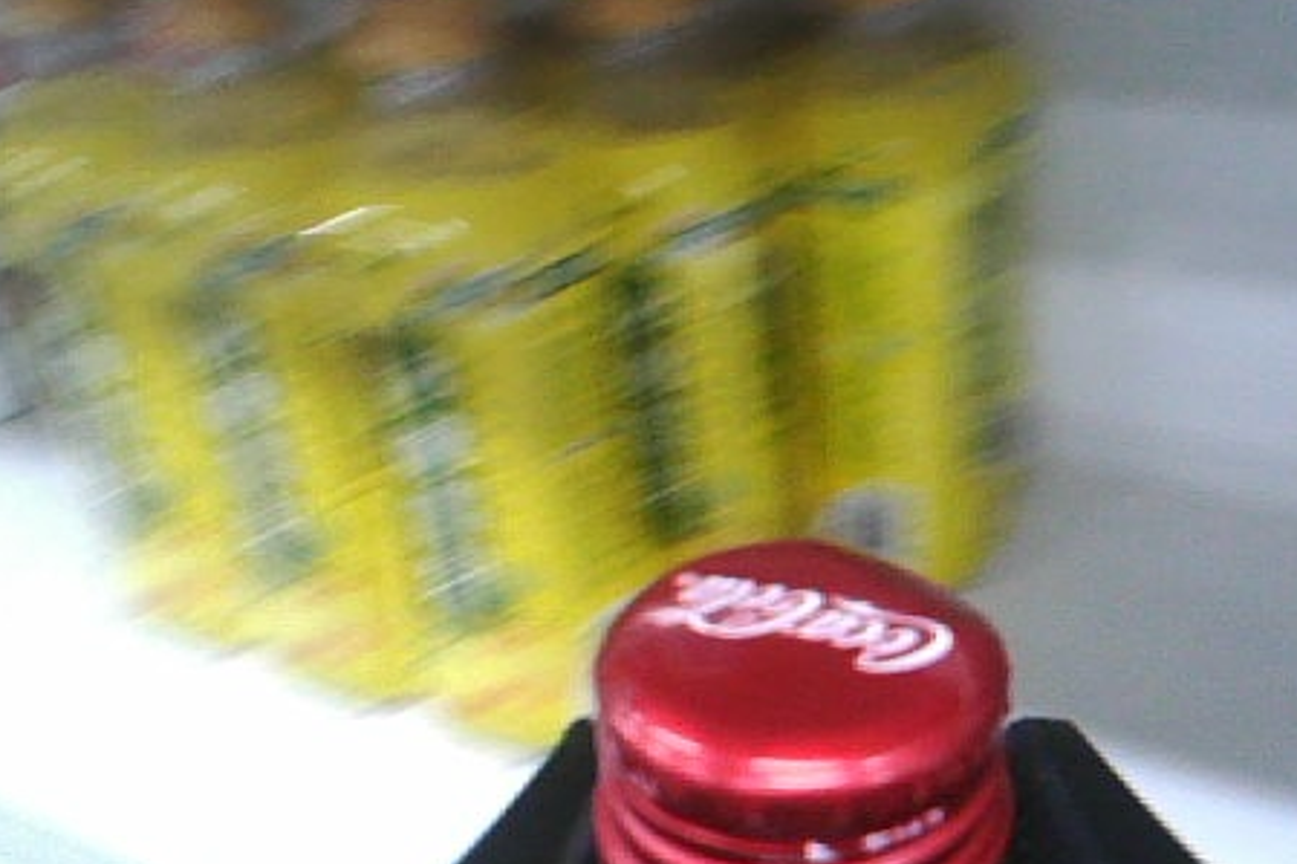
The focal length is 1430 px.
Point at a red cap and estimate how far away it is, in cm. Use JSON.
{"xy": [804, 793], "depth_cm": 8.1}
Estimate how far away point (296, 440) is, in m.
0.395
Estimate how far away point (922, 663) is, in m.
0.093
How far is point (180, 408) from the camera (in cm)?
41.2
